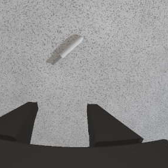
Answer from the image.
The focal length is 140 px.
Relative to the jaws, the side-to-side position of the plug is 0.1 centimetres to the right.
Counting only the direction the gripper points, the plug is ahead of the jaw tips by 8.6 centimetres.
